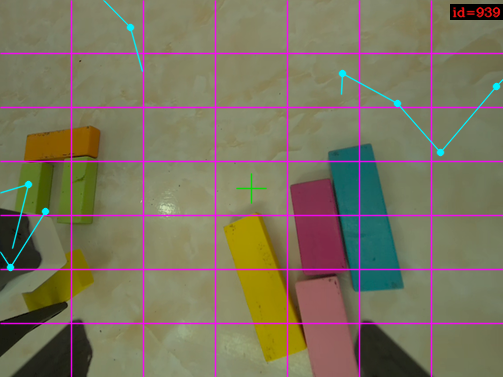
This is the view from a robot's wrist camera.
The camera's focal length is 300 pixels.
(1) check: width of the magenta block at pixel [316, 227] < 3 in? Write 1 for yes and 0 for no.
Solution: 1
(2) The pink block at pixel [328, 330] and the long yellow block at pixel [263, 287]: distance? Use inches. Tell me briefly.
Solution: Around 1.9 in.
